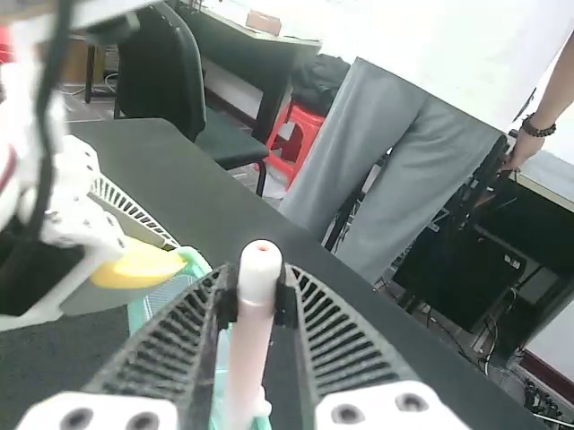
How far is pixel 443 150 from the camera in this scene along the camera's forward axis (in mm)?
712

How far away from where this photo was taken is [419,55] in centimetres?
66.4

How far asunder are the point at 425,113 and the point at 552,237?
103.1 cm

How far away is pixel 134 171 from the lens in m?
0.57

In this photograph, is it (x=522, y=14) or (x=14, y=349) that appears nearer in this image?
(x=14, y=349)

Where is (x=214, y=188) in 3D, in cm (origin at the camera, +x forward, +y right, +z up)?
(59.5, -9.8, 3.0)

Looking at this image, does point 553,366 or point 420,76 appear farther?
point 553,366

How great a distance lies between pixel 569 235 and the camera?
139.2cm

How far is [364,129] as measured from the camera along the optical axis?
763 mm

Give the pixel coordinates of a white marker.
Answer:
[251, 331]

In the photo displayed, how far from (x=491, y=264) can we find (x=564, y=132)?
1.735ft

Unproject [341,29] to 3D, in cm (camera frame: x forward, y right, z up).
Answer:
(184.2, 26.8, 81.2)

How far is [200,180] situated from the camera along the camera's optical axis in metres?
0.60

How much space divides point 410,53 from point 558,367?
141.6cm

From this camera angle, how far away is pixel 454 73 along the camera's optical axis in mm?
649

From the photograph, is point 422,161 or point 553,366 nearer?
point 422,161

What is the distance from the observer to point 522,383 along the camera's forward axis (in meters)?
1.42

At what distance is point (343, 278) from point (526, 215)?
1.21 meters
